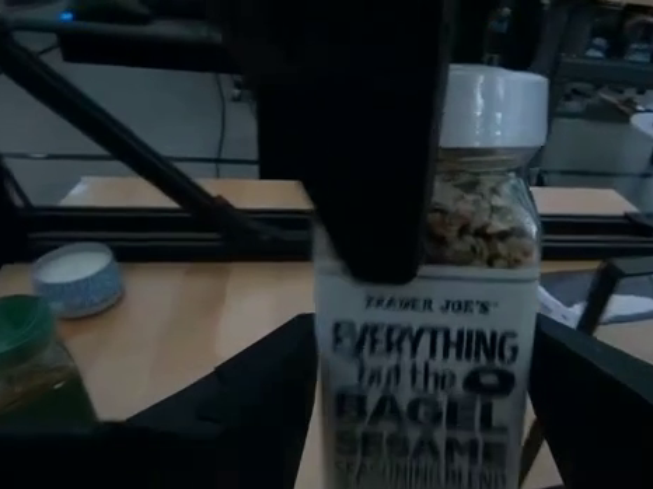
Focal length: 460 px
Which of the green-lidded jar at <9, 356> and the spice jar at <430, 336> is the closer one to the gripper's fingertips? The spice jar.
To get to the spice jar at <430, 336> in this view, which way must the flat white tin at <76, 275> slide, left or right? Right.
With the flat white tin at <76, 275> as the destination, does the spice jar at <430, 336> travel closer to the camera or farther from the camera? Farther.
